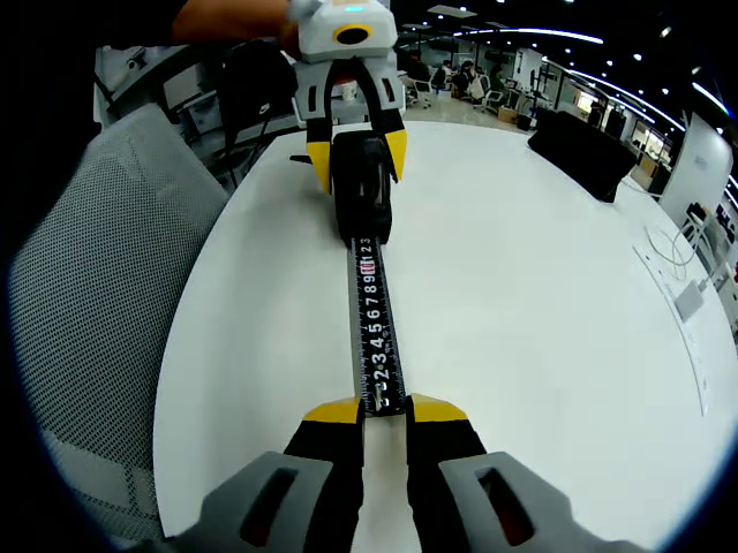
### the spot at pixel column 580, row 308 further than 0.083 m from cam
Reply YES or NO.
YES.

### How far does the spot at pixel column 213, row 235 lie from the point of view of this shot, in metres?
0.228 m.

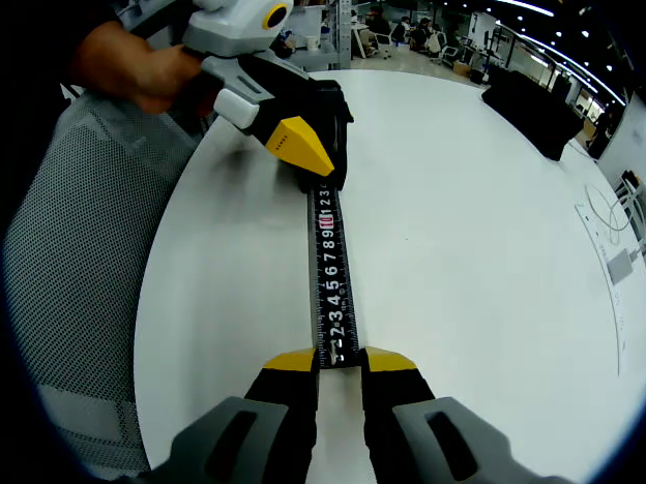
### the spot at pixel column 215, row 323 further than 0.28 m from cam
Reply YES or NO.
NO.

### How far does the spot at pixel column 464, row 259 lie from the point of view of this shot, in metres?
0.147 m.

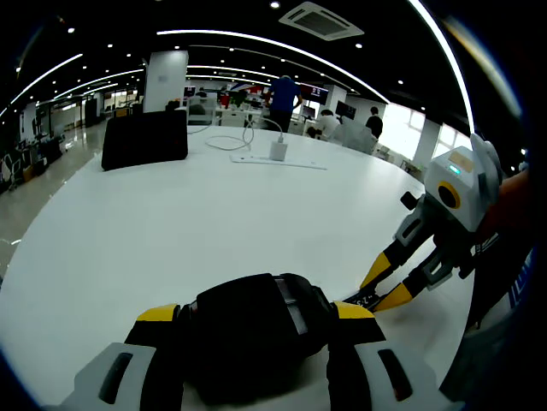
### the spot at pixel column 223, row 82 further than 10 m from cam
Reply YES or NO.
NO.

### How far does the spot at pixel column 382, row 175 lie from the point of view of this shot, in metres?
0.696 m.

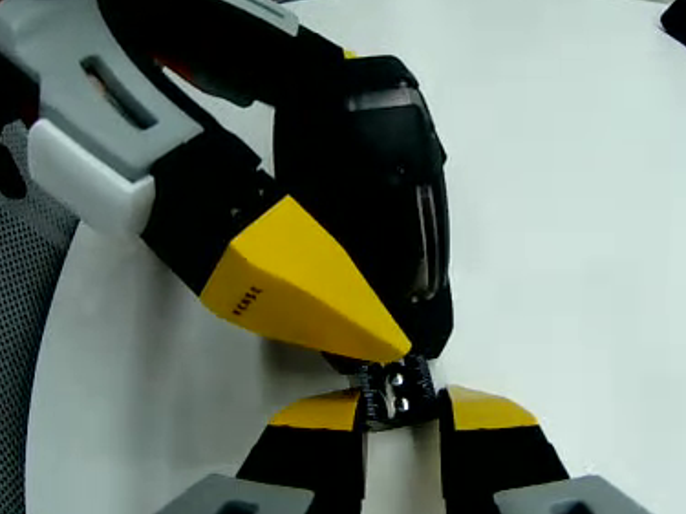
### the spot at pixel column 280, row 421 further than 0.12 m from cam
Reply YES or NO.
NO.

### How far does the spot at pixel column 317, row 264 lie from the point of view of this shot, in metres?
0.080 m.

